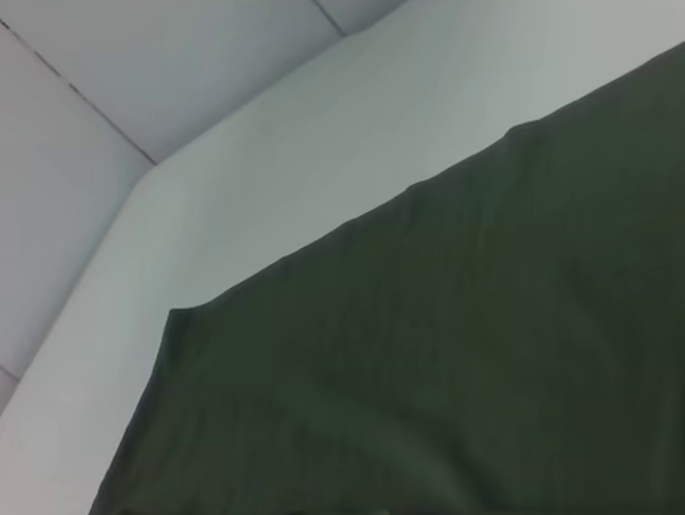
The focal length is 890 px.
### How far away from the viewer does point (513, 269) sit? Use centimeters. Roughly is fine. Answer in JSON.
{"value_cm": 51}

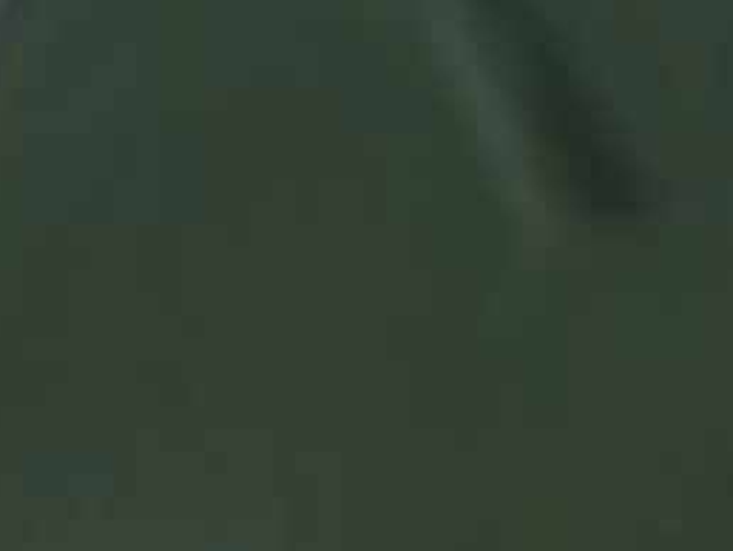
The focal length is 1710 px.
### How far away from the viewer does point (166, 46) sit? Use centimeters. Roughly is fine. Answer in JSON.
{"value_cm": 65}

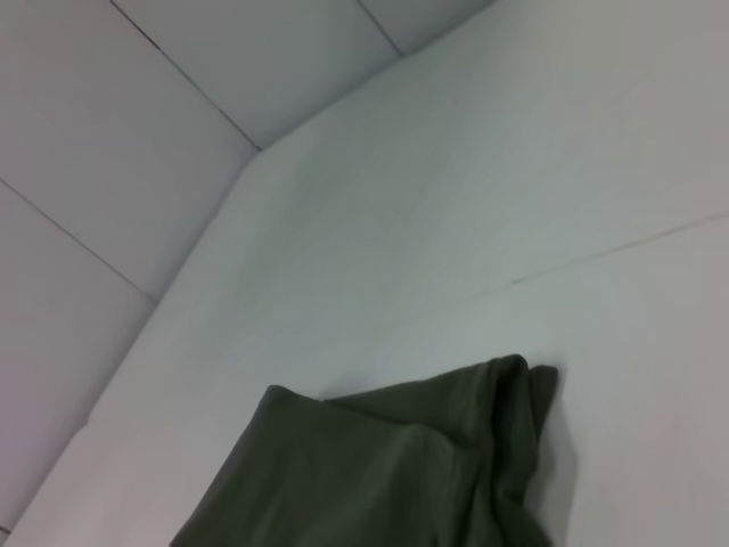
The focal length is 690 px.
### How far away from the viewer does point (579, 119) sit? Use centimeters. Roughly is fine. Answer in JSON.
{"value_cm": 58}

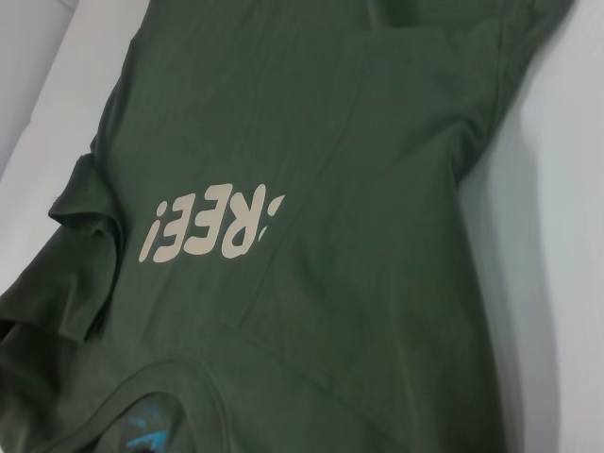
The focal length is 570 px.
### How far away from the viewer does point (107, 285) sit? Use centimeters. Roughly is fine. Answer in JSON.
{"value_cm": 48}

